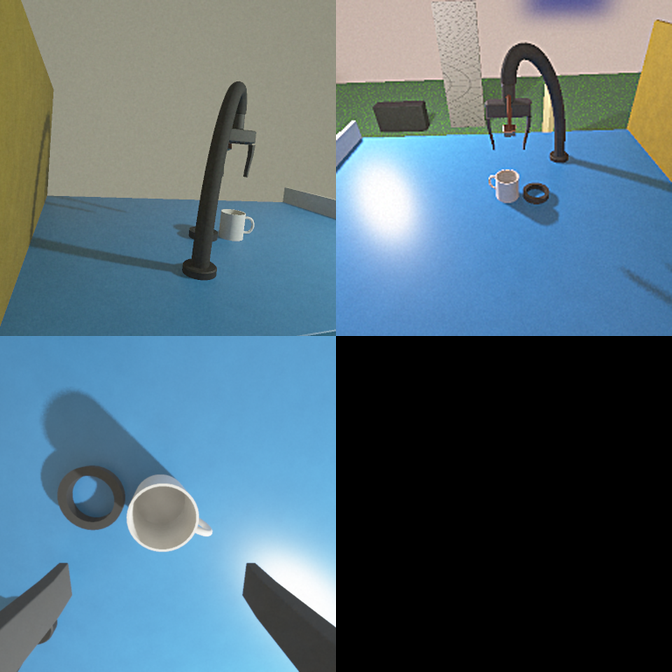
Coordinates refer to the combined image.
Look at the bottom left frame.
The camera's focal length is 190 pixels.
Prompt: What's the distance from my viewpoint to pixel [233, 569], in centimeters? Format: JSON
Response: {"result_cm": 37.8}

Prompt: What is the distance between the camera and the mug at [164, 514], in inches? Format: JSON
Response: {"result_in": 13.2}

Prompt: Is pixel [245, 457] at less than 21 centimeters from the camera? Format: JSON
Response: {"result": false}

